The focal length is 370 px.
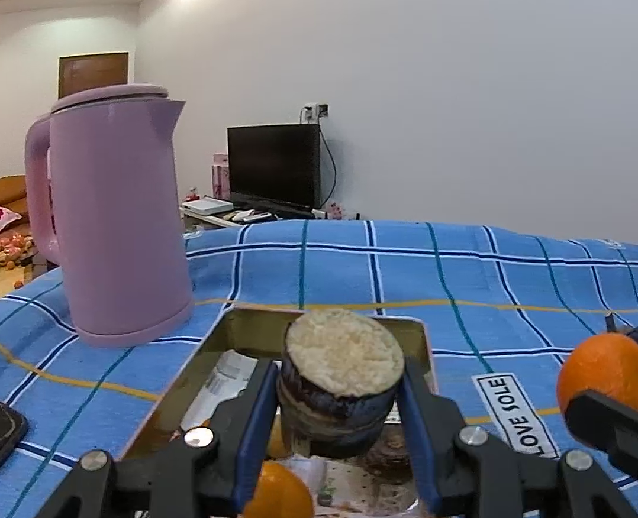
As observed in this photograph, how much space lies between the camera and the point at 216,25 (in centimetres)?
228.1

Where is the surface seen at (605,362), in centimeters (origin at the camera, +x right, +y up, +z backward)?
(9.9, -3.5, -9.2)

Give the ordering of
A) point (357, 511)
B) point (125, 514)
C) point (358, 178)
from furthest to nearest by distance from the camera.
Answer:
point (358, 178)
point (357, 511)
point (125, 514)

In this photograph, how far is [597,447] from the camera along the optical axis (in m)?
0.080

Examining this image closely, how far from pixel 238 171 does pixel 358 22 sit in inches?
45.41

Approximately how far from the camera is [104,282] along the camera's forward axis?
27.8cm

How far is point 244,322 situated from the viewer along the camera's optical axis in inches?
10.73

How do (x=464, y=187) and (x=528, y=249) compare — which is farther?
(x=464, y=187)

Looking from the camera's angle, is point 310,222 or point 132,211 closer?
point 132,211

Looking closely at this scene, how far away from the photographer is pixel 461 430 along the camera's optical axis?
2.94 inches

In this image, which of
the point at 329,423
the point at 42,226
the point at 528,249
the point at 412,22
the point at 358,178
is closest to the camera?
the point at 329,423

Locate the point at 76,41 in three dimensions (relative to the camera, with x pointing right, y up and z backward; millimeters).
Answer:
(-2800, 2515, -2878)

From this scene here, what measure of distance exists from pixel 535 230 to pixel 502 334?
1.179m

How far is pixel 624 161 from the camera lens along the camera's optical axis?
931 mm

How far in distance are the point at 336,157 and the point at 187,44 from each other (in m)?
1.978

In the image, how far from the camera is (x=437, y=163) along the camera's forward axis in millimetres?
1483

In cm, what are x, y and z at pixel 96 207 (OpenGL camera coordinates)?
(-18.5, 4.5, -25.9)

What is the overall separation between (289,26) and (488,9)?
118.4 cm

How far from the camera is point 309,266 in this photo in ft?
1.305

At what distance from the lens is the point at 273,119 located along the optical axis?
6.905ft

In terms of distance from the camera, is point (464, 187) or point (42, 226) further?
point (464, 187)

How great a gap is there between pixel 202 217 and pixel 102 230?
6.531ft

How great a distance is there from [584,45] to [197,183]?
2.821 metres
